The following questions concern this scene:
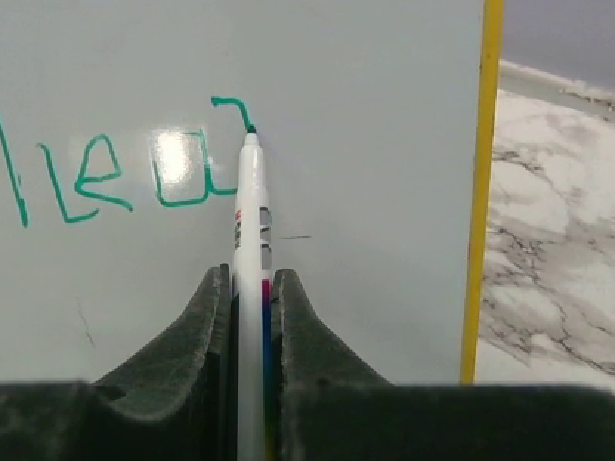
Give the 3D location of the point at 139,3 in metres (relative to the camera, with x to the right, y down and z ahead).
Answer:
(-0.053, -0.071, 0.177)

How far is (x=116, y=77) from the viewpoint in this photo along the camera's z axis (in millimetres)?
187

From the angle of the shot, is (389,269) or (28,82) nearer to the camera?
(28,82)

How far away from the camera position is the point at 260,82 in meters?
0.188

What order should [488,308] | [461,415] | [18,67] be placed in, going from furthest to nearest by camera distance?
[488,308] → [18,67] → [461,415]

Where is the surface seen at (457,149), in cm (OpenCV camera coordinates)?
(5.1, -2.8, 20.0)

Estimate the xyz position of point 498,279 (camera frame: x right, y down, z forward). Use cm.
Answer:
(12.6, 3.2, 38.9)

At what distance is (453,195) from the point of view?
8.15 inches

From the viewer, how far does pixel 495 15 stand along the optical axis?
0.183 meters

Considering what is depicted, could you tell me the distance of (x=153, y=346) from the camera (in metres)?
0.096

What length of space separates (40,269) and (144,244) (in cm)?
4.2

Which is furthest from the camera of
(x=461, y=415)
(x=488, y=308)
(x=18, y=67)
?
(x=488, y=308)

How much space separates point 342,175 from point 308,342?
11.1 centimetres

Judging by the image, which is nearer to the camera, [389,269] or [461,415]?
[461,415]

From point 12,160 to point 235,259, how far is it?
104 millimetres

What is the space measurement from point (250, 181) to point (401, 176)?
2.37 inches

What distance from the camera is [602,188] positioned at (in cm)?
42.5

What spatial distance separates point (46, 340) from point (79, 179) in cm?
7.2

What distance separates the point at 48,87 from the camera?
0.187 metres

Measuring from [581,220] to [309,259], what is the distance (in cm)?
27.2

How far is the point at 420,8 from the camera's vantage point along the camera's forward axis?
180 millimetres

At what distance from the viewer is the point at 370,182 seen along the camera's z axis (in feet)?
0.670

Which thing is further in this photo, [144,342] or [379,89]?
[144,342]
